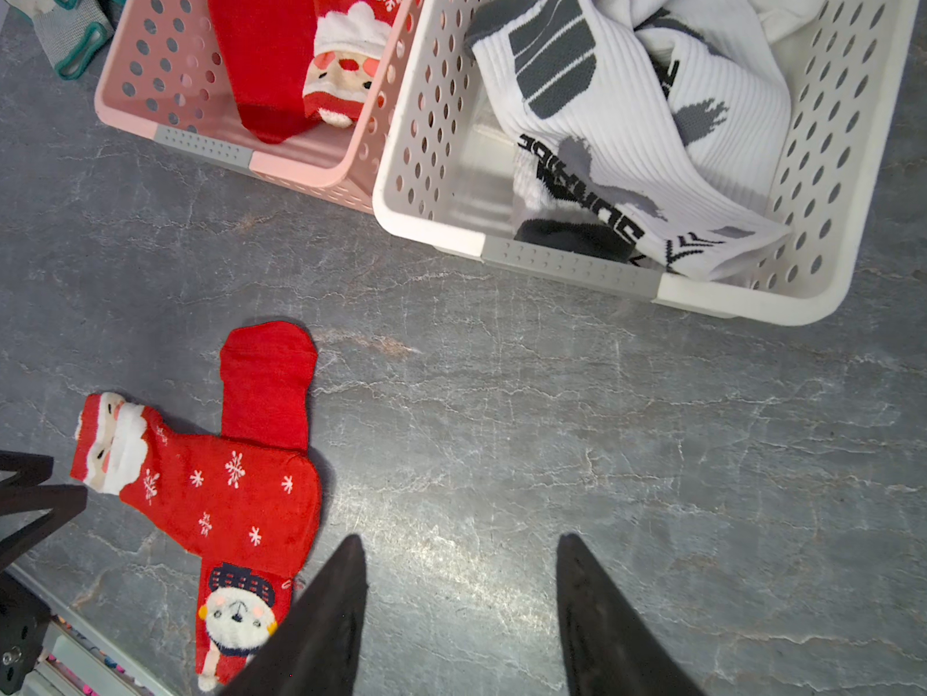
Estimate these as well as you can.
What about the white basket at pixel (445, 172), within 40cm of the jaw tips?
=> Yes.
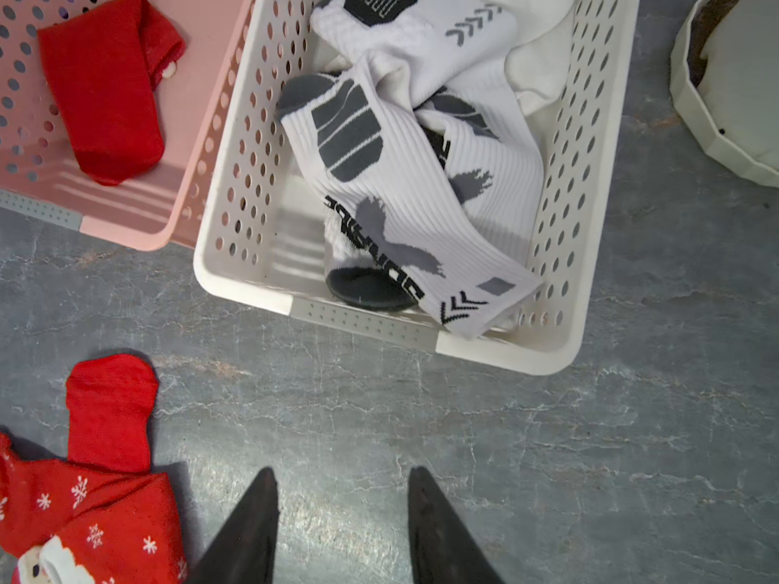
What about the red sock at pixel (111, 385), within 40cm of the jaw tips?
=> Yes.
